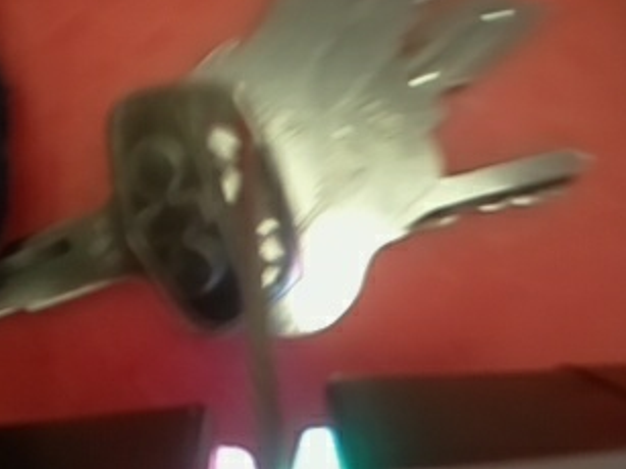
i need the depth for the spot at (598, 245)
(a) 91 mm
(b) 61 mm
(a) 91 mm
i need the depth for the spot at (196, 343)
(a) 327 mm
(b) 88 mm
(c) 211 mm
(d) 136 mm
(b) 88 mm
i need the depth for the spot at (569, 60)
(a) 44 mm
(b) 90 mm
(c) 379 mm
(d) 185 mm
(b) 90 mm
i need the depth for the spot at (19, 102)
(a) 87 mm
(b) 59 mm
(a) 87 mm
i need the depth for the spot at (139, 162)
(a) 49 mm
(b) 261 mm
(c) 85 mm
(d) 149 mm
(c) 85 mm
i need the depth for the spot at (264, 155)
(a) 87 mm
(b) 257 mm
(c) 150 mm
(a) 87 mm
